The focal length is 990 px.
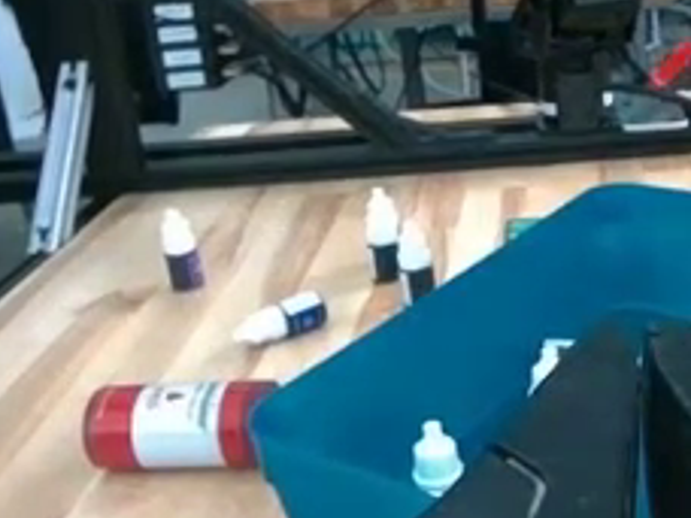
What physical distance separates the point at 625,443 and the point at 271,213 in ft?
2.17

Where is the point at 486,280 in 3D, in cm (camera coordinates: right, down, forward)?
(6.4, 0.9, 44.5)

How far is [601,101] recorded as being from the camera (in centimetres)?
73.5

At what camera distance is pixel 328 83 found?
2.498ft

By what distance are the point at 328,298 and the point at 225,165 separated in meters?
0.25

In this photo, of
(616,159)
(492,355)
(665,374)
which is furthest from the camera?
(616,159)

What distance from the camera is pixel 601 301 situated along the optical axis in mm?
508

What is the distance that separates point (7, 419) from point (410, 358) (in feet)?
0.70

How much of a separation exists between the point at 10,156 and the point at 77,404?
16.27 inches

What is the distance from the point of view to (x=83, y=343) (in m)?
0.58

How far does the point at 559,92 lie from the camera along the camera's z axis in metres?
0.74

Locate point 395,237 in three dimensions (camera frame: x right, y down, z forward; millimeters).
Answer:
(31, -13, 584)

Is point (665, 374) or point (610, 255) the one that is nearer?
point (665, 374)

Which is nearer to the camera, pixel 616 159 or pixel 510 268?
pixel 510 268

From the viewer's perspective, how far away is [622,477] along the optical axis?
0.07 m

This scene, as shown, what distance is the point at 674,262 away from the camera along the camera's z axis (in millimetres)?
487

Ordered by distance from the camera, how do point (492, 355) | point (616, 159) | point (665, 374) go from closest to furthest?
point (665, 374) < point (492, 355) < point (616, 159)

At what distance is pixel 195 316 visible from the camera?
58.8 cm

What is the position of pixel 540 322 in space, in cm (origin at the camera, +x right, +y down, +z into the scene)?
(9.5, 3.1, 47.7)

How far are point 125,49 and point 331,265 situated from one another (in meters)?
0.28

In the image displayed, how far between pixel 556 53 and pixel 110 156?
34.6cm

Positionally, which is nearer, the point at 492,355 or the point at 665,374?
the point at 665,374

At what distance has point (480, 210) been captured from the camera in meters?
0.67
